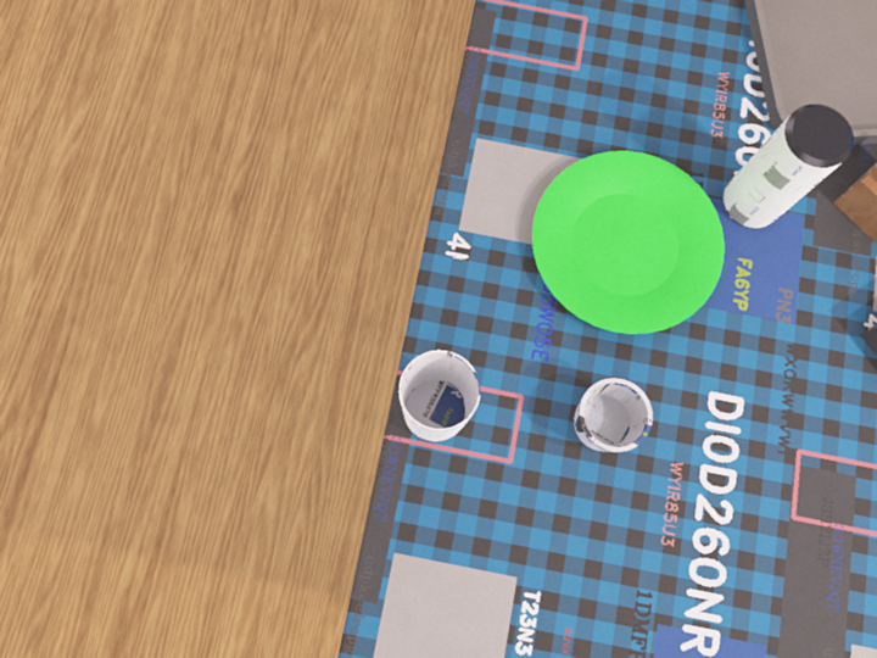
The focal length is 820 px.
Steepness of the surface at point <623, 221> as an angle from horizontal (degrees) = 0
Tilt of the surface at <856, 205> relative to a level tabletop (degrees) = 90
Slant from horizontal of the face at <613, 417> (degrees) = 0
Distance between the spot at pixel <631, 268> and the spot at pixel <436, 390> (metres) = 0.204
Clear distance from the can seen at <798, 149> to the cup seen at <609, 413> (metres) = 0.194
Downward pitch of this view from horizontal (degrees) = 76
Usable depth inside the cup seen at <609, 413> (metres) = 0.039
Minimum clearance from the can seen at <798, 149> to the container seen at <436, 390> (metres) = 0.291
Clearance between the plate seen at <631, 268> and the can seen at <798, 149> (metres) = 0.015
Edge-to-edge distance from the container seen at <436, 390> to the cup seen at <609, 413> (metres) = 0.085
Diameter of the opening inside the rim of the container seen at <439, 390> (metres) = 0.056
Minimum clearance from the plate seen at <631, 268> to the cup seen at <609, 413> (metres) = 0.050
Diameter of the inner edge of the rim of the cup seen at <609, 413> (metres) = 0.051
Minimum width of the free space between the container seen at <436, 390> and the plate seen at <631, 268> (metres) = 0.115
